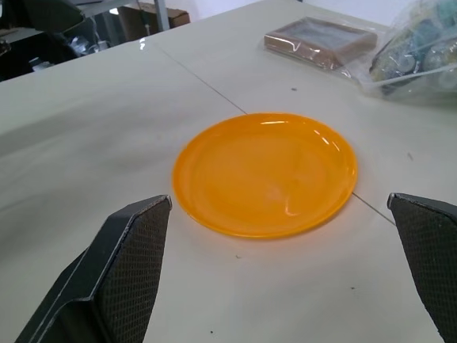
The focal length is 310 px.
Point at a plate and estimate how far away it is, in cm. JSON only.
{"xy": [261, 175], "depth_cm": 35.3}
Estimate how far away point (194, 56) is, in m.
0.639
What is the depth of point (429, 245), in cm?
8.1
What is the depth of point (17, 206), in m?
0.359
